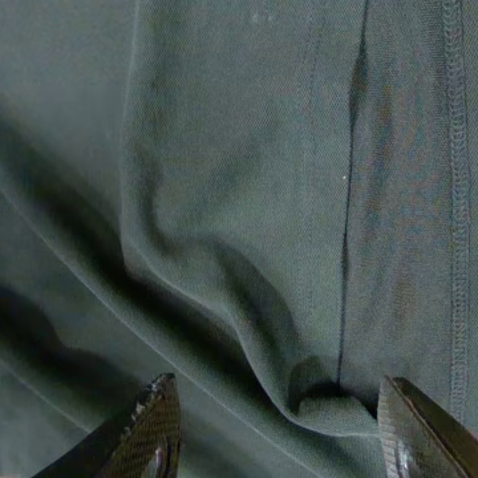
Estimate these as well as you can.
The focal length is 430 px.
**The garment @ (215,166): still ahead of the fingertips after they advance 7 inches in the direction they face?
(A) Yes
(B) No**
B

**For this frame, decide whether the end effector is aligned with the garment @ (215,166) to within 0.8 inches.
(A) Yes
(B) No**
B

